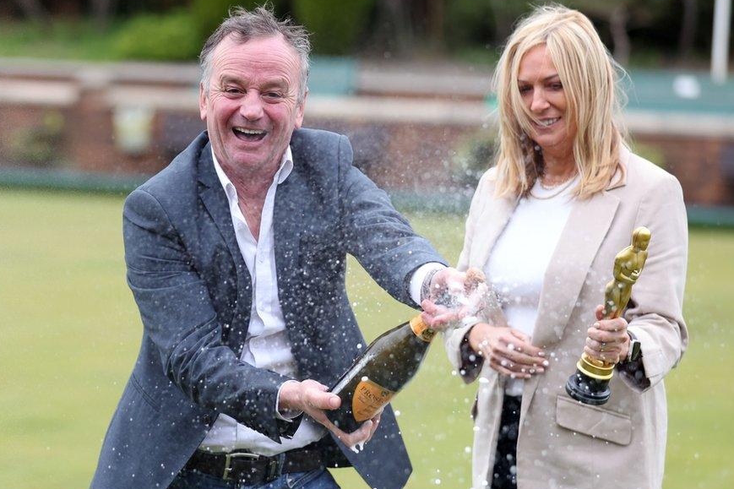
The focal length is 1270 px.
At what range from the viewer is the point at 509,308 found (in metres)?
4.14

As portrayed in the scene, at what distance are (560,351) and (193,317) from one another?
123 centimetres

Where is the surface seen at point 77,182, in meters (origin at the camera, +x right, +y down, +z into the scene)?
(-4.53, -0.98, 19.82)

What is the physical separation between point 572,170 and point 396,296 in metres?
0.98

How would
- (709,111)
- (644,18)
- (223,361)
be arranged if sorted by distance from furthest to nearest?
(644,18) → (709,111) → (223,361)

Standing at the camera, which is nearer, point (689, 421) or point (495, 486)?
point (495, 486)

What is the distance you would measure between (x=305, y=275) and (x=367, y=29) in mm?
28143

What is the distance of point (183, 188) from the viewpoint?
353 centimetres

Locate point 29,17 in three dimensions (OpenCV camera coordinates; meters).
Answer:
(-9.00, -6.05, 33.78)

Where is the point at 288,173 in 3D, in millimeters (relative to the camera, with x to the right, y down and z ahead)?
(-224, -202, 3612)

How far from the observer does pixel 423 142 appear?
20.6 m

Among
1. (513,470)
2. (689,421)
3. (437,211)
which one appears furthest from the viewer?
(437,211)

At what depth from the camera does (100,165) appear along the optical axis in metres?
20.9

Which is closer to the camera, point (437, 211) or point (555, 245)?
point (555, 245)

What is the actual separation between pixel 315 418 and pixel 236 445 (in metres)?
0.26

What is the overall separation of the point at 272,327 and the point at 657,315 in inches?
47.9

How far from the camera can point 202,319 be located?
3.41 meters

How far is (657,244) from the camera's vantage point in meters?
3.93

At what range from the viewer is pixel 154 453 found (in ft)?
11.5

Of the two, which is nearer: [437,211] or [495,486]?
[495,486]

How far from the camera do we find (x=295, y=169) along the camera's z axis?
3645mm

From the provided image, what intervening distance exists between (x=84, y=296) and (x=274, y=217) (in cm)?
867

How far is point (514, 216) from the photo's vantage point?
423 centimetres
